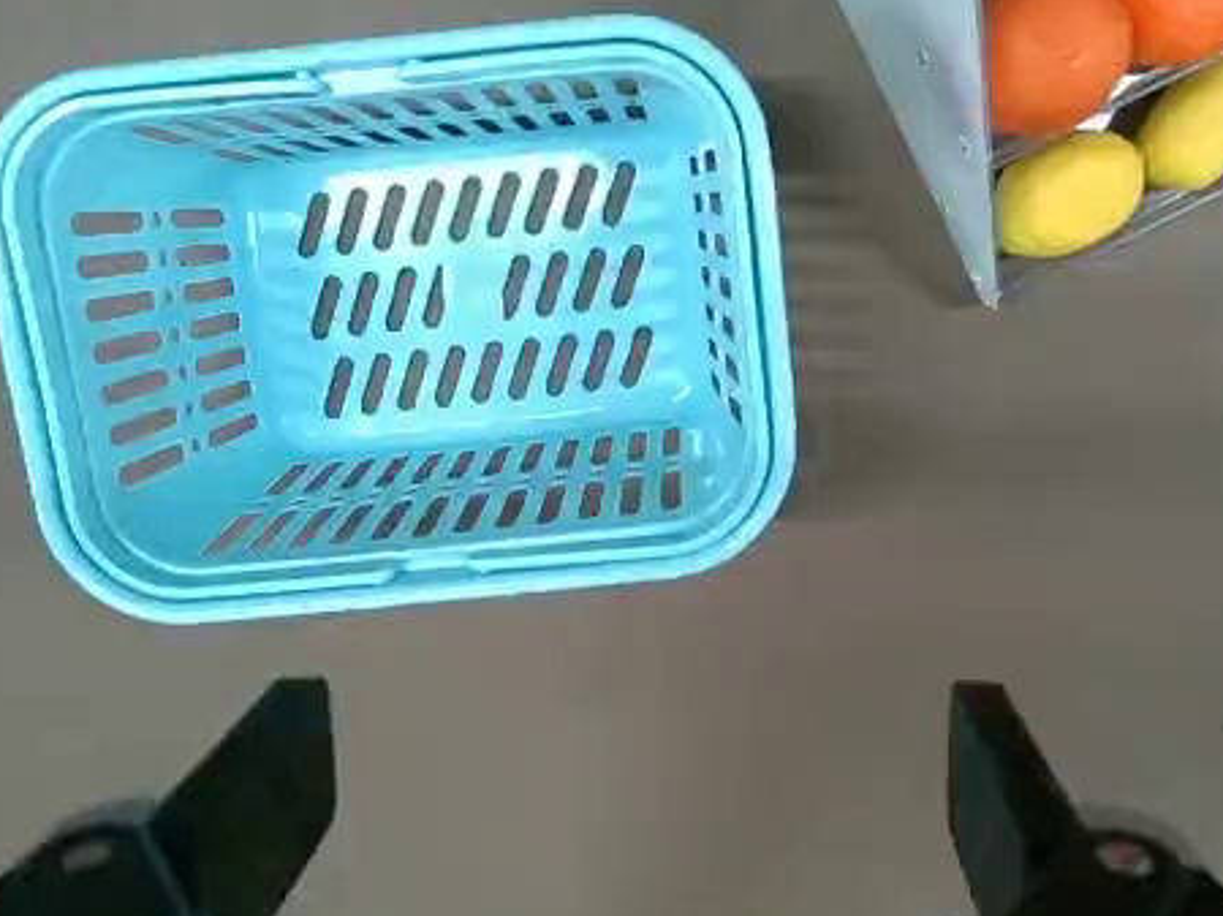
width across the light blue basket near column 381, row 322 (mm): 319
